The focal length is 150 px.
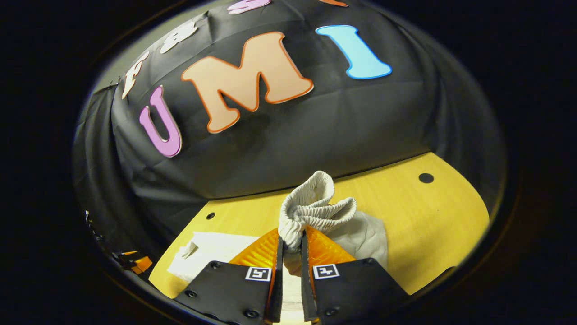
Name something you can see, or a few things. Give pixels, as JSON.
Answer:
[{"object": "table", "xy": [442, 221]}]

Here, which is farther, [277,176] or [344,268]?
[277,176]

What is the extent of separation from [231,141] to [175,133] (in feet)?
0.686

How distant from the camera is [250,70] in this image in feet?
0.935

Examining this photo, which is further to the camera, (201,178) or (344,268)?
(201,178)

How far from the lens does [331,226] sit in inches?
5.38

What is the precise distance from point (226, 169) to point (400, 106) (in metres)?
0.616

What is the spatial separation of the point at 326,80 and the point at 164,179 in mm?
697

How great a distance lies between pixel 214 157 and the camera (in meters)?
0.440

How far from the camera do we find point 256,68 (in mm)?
282

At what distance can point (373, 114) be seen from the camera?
0.340 metres

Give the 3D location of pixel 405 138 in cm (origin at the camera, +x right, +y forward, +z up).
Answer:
(39.9, 37.8, 10.7)

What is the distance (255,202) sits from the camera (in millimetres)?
512

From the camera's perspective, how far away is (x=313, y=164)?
0.446 m

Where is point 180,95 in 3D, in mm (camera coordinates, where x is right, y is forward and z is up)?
(-325, 293, 241)

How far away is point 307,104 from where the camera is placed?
339 mm

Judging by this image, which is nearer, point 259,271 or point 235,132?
point 259,271
